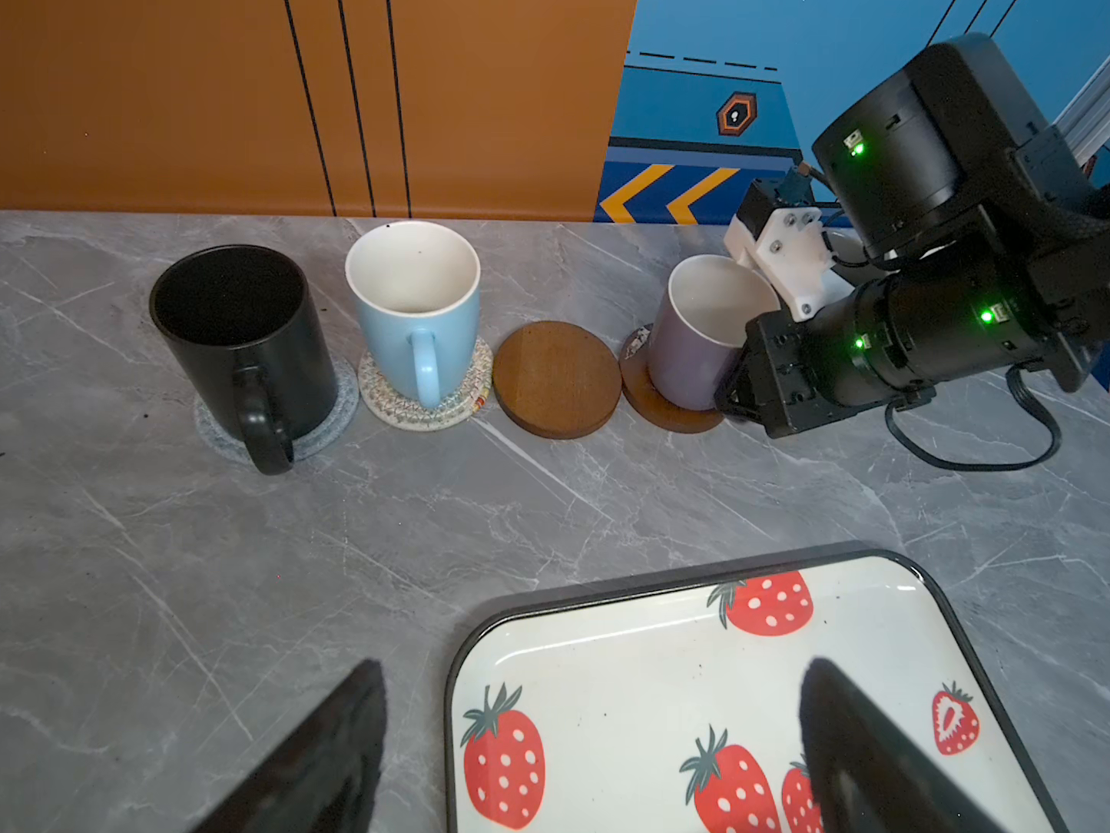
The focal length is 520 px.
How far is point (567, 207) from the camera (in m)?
0.59
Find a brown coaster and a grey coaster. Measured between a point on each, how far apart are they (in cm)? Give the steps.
Brown coaster: at (555, 371), depth ≈ 43.5 cm
Grey coaster: at (309, 445), depth ≈ 36.4 cm
Offset in the image plane ≈ 17.5 cm
Depth offset = 43.5 - 36.4 = 7.1 cm
Distance = sqrt(offset in the image plane^2 + depth offset^2) = sqrt(17.5^2 + 7.1^2) = 18.9 cm
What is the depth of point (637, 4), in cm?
44.6
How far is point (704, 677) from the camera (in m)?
0.33
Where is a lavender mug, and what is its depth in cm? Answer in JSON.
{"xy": [718, 294], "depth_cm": 42.5}
